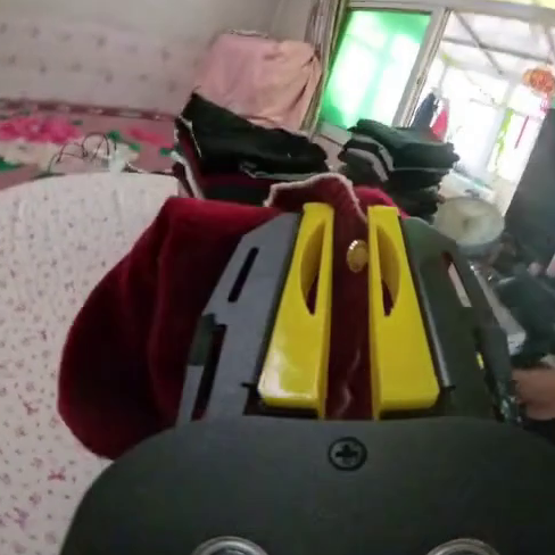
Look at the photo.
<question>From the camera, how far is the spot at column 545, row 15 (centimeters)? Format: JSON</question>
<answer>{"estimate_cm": 86.1}</answer>
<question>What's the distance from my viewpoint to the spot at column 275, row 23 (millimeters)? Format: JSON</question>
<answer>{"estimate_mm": 2448}</answer>
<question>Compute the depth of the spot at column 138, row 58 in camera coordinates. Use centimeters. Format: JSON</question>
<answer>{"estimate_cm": 221.7}</answer>
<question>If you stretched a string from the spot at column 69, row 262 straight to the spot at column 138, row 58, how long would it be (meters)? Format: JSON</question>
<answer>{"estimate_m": 2.441}</answer>
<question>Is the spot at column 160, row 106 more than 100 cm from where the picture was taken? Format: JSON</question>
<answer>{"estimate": true}</answer>
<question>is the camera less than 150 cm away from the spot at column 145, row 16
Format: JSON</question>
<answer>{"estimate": false}</answer>
